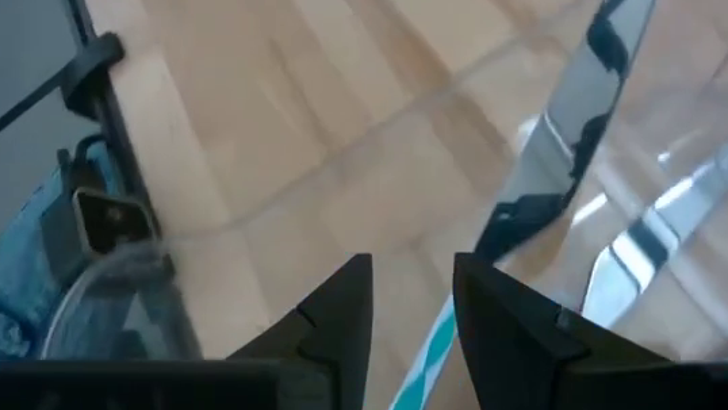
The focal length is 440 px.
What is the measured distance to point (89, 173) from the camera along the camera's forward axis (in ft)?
0.824

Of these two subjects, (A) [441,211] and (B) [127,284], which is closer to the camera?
(A) [441,211]

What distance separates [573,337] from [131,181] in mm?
281

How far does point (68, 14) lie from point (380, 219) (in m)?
0.327

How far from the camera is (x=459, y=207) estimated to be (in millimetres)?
199

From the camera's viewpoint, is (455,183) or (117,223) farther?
(117,223)

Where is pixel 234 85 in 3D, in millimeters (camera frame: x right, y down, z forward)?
(-79, -73, 267)

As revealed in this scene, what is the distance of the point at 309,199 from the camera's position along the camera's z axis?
22.9 centimetres

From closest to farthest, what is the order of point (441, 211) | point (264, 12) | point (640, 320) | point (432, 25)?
point (640, 320) < point (441, 211) < point (432, 25) < point (264, 12)

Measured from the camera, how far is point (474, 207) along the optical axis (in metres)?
0.197

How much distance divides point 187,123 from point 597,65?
23.0cm

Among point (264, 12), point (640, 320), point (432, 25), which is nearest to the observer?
point (640, 320)

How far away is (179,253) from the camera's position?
25.2cm

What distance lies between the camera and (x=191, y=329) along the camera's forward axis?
23.7 centimetres

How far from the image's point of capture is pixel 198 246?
9.78 inches

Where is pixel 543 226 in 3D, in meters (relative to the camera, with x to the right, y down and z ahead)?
(0.075, 0.009, 0.183)

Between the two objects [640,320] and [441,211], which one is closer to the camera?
[640,320]

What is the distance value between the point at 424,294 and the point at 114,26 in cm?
30.4

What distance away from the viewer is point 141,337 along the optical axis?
249mm

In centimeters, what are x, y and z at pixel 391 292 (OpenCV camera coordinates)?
(1.3, 4.0, 20.1)

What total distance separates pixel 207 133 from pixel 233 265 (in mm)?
85

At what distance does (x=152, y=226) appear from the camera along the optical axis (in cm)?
25.2

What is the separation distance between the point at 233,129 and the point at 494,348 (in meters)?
0.218
